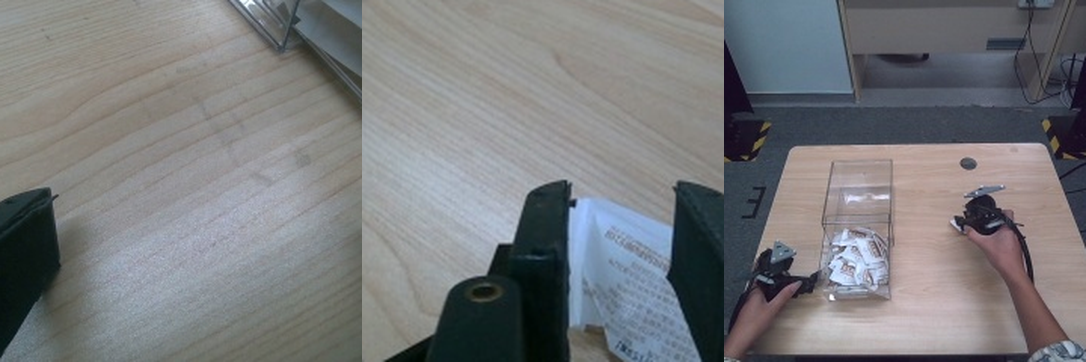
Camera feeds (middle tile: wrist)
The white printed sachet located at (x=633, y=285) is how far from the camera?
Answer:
13.7cm
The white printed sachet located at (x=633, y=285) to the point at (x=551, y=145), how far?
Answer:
6.2cm
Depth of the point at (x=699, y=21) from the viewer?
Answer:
19.0cm
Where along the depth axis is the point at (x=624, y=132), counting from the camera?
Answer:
17.1cm
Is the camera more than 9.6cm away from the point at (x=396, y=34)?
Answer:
Yes
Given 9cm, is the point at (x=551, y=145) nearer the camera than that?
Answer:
No
